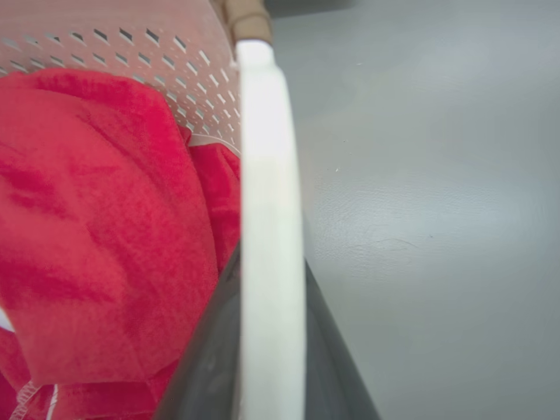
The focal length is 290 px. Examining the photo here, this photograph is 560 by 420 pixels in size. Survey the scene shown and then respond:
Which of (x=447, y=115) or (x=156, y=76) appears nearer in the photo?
(x=156, y=76)

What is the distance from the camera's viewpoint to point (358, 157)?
0.716ft

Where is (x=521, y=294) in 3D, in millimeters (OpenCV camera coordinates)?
(157, 55, 179)

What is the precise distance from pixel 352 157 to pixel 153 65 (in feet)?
0.46

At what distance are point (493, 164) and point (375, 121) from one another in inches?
3.45

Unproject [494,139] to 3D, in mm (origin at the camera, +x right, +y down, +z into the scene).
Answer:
(152, -50, 204)

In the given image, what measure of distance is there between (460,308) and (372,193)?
0.321 feet

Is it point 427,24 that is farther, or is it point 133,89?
point 427,24

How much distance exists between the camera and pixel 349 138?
0.722ft

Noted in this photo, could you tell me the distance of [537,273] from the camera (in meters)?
0.18

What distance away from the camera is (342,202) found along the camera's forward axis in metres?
0.20

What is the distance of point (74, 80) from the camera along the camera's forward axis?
0.15m

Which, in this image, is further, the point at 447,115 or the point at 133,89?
the point at 447,115

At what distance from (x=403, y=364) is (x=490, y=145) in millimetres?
163

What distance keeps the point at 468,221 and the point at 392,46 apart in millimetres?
143

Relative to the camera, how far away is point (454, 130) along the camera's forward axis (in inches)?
8.28

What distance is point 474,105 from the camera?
210 mm

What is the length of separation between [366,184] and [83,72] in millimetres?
186

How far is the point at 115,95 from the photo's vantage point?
0.513 feet

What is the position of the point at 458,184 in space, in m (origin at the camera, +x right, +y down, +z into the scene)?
(0.127, -0.018, 0.204)

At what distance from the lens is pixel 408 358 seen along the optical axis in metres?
0.18
